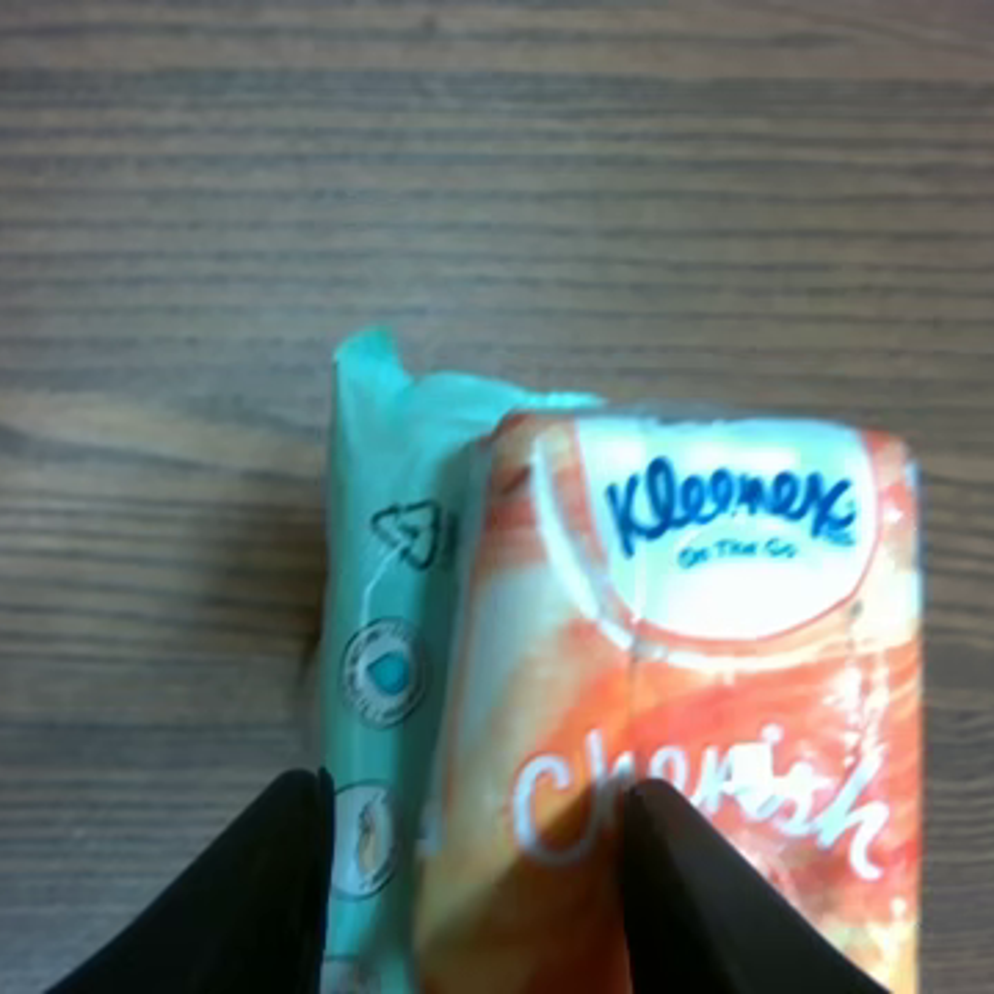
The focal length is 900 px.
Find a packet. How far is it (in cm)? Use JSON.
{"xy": [691, 622], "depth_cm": 9.3}
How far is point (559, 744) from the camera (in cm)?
9.0
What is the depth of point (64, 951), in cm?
19.4
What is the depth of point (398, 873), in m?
0.098
